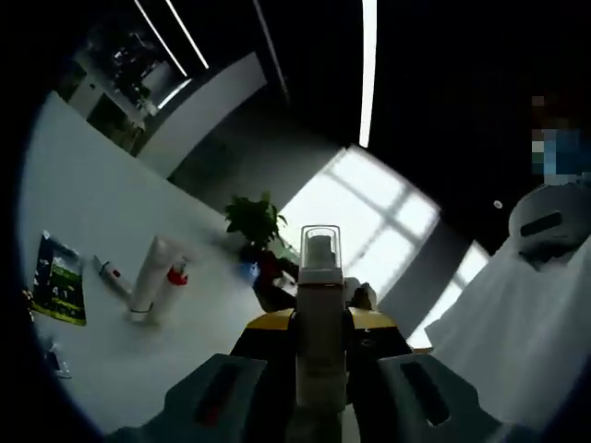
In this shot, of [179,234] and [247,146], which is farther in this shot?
[247,146]

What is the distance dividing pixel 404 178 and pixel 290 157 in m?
1.677

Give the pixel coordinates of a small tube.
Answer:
[111, 273]

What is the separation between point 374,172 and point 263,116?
2.138 m

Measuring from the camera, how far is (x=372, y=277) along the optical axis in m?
2.197

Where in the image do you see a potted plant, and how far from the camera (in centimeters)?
(251, 223), 98.2 centimeters

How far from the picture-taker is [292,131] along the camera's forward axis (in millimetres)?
2850

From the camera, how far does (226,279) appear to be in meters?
0.689

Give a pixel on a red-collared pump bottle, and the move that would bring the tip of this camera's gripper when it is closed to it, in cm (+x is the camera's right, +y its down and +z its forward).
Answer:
(172, 284), offset (-22.6, 4.1, 11.8)

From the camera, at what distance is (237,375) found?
4.9 cm

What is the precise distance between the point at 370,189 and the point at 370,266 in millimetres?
1005

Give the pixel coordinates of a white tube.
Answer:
(148,277)

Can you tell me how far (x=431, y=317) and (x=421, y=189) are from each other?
1.728 m

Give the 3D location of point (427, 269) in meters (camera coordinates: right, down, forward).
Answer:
(1.398, 0.529, 2.106)

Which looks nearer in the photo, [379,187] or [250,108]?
[379,187]

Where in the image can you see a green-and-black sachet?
(55, 279)

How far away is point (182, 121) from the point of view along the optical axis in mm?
1868

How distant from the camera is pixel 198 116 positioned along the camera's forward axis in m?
2.011

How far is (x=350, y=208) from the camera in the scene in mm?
2464

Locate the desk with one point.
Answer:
(111, 231)

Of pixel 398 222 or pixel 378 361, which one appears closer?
pixel 378 361

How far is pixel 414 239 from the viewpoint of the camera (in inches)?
88.65

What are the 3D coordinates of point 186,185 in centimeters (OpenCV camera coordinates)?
(-215.0, -69.8, 273.6)
